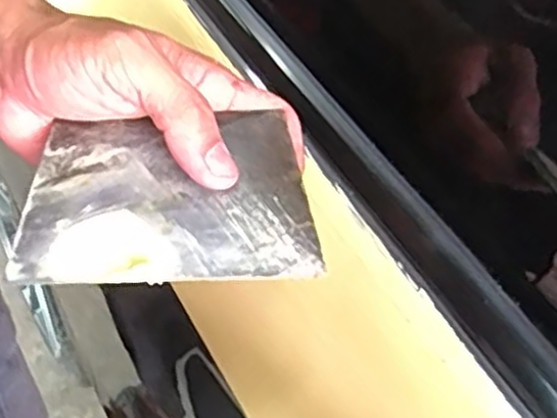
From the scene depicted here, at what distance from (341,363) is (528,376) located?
99 millimetres

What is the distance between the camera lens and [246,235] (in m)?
0.294

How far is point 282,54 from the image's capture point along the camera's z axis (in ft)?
1.348

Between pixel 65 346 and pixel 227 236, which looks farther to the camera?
pixel 65 346

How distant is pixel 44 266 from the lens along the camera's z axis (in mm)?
280

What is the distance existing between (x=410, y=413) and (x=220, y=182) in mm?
141

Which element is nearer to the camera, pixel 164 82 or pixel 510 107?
pixel 164 82

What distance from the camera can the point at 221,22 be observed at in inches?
17.56

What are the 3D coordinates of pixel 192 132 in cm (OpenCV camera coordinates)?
(-3.4, -3.1, 29.0)

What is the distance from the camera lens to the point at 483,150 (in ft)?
1.331

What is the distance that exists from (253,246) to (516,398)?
12.4 cm

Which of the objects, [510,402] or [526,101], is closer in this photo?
[510,402]

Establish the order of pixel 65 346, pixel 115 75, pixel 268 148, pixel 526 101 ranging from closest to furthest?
pixel 115 75
pixel 268 148
pixel 526 101
pixel 65 346

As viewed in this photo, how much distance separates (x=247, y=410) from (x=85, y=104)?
0.221m

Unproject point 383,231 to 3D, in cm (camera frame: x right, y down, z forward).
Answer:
(5.0, 1.1, 35.1)

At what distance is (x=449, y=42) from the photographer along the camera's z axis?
0.446 m

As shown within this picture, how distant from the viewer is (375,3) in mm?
530

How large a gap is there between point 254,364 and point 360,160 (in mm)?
137

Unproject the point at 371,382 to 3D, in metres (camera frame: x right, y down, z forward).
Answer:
(0.045, 0.084, 0.354)

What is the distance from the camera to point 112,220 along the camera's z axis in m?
0.294

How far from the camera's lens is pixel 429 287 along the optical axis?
13.02 inches

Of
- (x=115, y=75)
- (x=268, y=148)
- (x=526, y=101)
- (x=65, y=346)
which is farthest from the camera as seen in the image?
(x=65, y=346)

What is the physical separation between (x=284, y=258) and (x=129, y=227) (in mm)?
64
